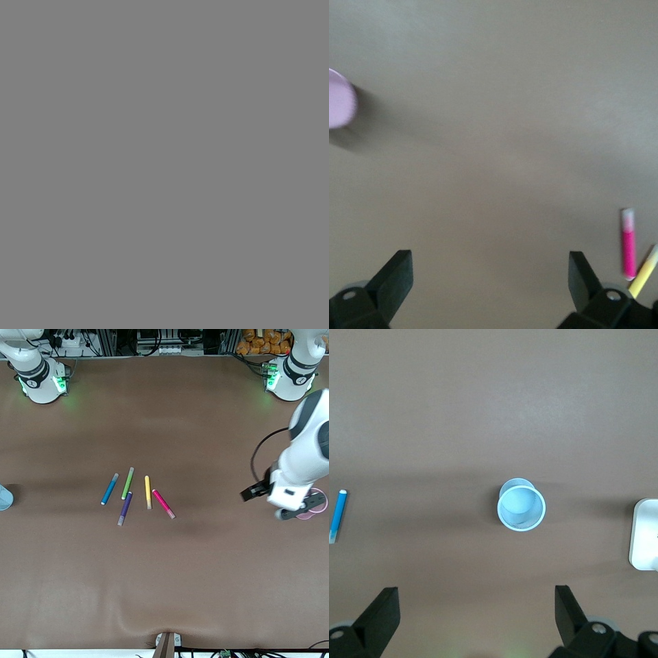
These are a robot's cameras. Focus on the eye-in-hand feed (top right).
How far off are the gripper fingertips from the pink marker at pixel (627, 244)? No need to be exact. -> about 35 centimetres
